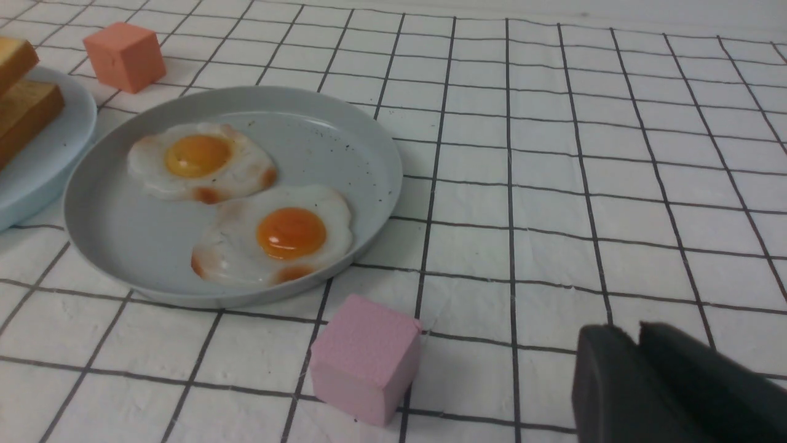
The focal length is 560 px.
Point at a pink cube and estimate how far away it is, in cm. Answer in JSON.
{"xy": [367, 345], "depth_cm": 22.3}
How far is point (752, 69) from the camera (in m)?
0.477
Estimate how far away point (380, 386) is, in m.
0.210
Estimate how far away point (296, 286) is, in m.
0.273
